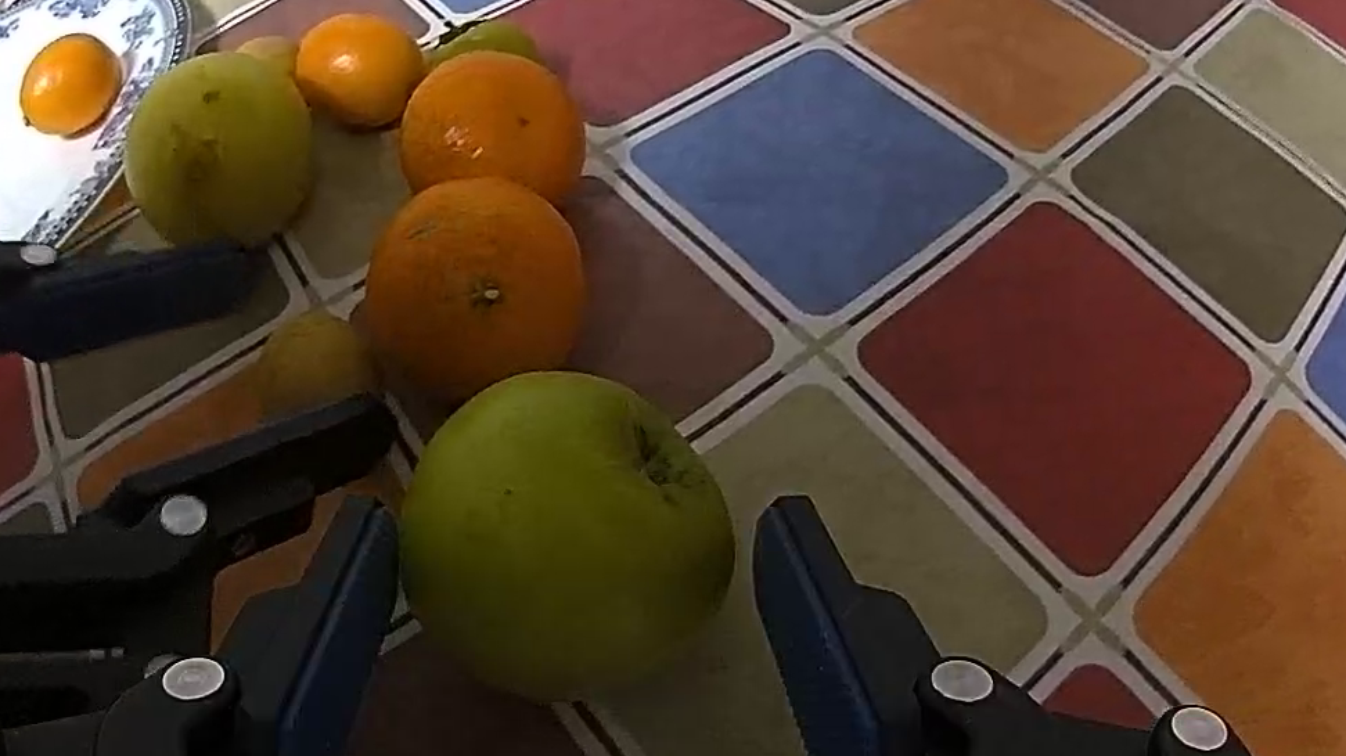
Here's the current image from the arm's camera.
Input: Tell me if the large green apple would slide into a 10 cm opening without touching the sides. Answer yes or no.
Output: yes
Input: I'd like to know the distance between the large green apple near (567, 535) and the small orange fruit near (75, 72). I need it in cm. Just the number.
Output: 24
